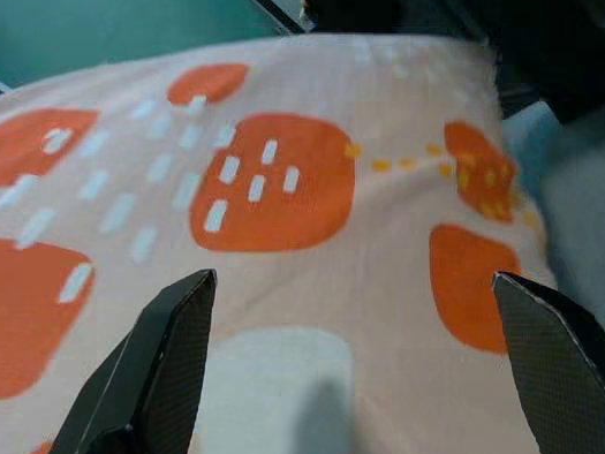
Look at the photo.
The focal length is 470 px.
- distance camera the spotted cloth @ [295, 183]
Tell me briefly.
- Approximately 0.209 m.
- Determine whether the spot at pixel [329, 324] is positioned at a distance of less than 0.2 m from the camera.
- yep
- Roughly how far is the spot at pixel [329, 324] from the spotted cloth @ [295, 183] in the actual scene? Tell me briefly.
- Somewhere around 0.070 m.
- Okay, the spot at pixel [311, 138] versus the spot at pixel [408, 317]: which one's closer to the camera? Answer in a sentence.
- Pretty sure it's the spot at pixel [408, 317].
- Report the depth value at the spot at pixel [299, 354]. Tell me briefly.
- 0.158 m.
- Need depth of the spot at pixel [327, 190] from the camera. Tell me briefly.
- Estimated at 0.208 m.
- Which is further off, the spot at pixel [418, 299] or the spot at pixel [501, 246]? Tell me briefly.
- the spot at pixel [501, 246]
